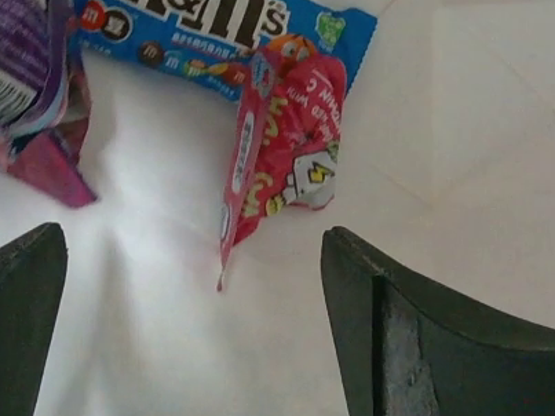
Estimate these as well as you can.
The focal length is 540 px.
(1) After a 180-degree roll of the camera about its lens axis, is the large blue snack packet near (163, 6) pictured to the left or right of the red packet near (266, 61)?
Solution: Right.
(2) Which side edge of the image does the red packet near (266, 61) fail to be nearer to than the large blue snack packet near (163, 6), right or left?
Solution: Left.
